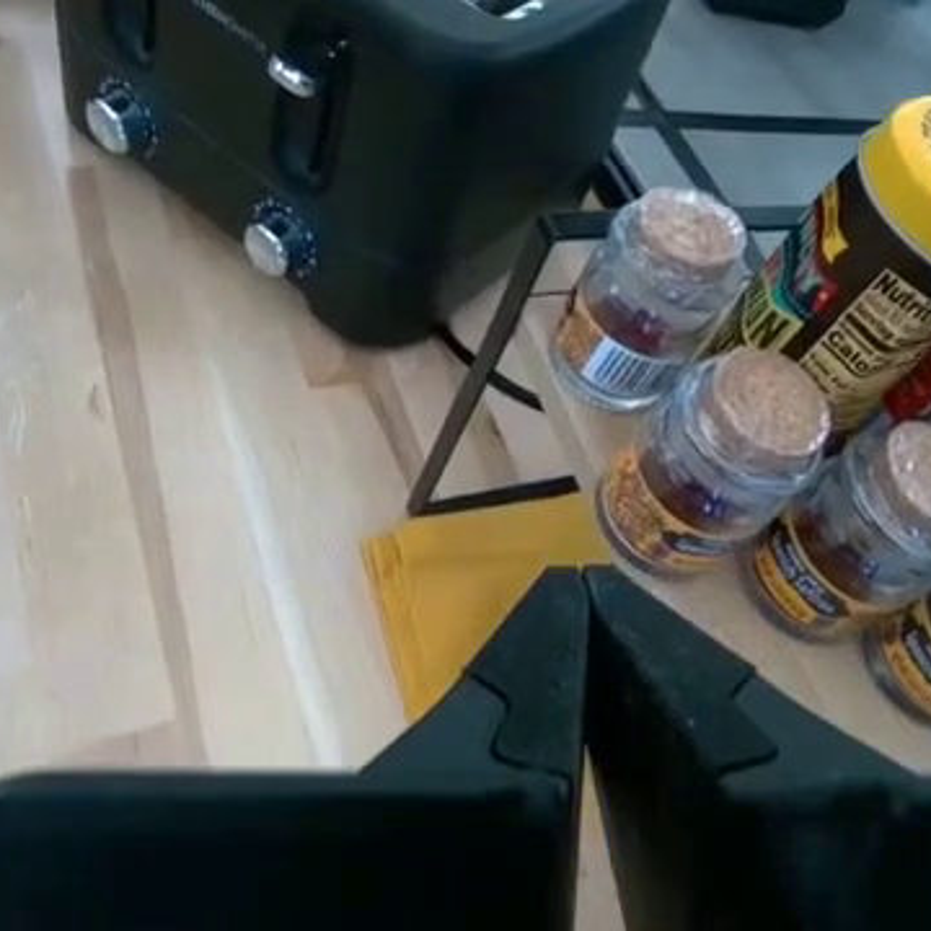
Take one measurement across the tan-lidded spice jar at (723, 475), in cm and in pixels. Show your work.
Actual size ≈ 3.7 cm
Opposite edges: (657, 409), (767, 519)
Apparent size = √((767 − 657)² + (519 − 409)²) = 156 px
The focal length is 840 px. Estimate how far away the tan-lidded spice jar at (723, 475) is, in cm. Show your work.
Distance = focal length × actual size ÷ apparent size = 840 × 3.7 ÷ 156 = 19.9 cm
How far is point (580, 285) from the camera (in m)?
0.243
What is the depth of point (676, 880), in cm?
6.7
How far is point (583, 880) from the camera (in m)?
0.323
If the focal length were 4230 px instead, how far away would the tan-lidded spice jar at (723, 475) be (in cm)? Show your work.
Distance = focal length × actual size ÷ apparent size = 4230 × 3.7 ÷ 156 = 100.3 cm
